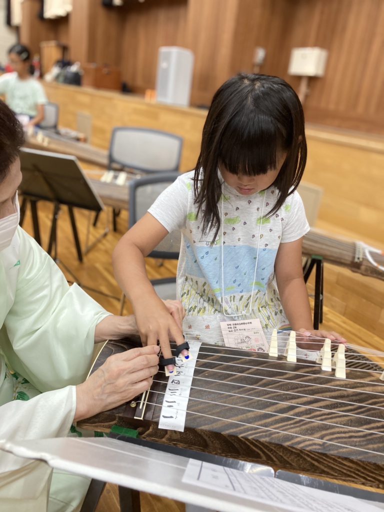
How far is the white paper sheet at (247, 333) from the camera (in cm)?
107.8
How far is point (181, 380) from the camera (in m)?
0.747
